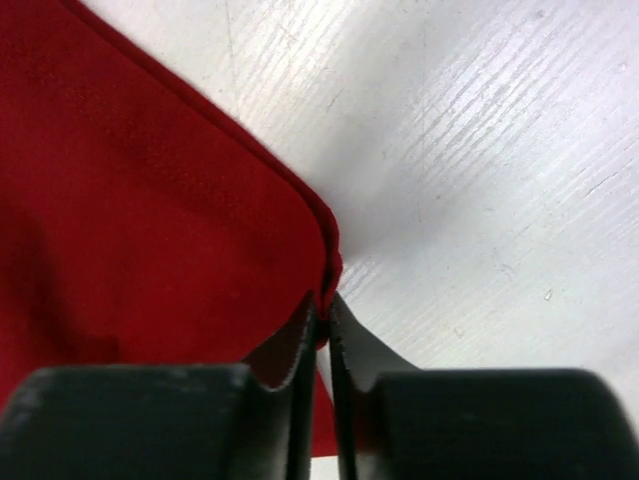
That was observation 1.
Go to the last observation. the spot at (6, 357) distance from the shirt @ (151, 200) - 8.7 cm
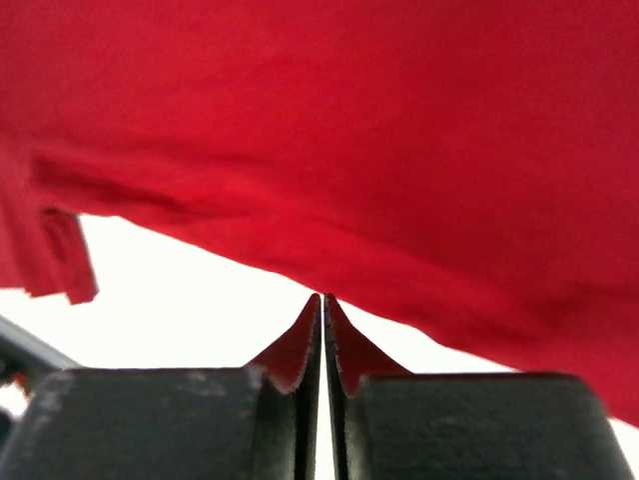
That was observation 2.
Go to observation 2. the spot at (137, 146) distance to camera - 20.4 cm
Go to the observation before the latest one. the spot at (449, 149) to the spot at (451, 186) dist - 1.4 cm
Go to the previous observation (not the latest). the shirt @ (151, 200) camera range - 14.4 cm
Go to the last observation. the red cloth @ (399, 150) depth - 15.5 cm
